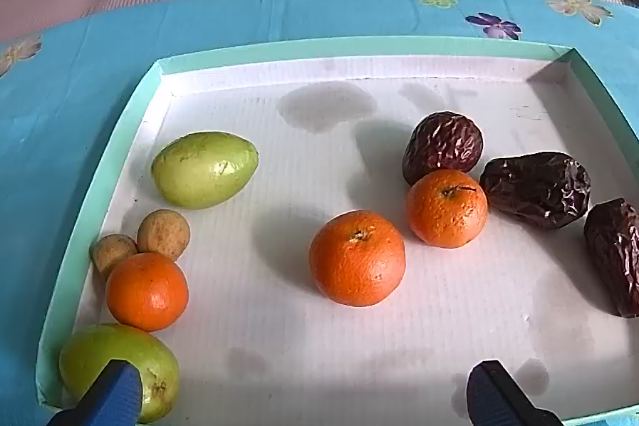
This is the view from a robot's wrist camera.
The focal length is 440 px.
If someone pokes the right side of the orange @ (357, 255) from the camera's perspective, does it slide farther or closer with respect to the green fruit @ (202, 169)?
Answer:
closer
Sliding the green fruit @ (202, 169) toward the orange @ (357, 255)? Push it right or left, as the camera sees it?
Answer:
right
